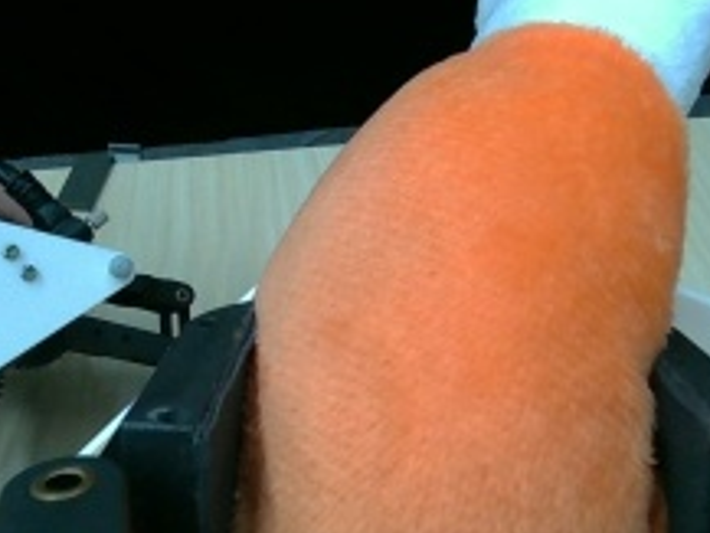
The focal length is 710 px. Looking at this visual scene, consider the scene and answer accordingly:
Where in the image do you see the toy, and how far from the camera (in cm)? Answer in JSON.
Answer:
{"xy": [479, 318], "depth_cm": 7.4}

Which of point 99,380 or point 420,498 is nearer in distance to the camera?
point 420,498

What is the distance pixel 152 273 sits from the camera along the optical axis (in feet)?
1.19

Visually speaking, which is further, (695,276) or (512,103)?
(695,276)

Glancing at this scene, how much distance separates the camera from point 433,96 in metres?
0.09

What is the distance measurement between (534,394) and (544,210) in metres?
0.02

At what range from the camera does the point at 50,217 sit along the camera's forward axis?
21.3 centimetres

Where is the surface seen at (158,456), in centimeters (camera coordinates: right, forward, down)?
(-1.9, 6.8, 1.8)

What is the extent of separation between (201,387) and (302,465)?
14mm

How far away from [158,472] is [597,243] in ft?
0.17

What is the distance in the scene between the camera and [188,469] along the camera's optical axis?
68 millimetres

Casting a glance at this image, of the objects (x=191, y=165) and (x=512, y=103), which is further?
(x=191, y=165)

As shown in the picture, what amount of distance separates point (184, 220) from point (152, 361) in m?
0.13

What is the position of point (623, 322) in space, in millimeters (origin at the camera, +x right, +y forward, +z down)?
(30, 79, 6)

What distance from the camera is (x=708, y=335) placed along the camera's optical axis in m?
0.16

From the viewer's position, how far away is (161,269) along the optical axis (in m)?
0.36

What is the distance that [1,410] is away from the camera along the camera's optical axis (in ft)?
1.01

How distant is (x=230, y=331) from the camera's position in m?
0.09
